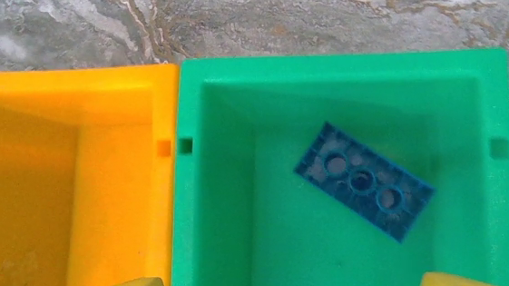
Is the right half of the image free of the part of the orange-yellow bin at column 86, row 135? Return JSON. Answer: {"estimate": "yes"}
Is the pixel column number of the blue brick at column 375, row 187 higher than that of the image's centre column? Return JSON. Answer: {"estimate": "yes"}
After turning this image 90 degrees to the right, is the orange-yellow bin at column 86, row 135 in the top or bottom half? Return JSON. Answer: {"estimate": "top"}
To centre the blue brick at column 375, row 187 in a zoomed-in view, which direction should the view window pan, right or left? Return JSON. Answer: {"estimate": "right"}
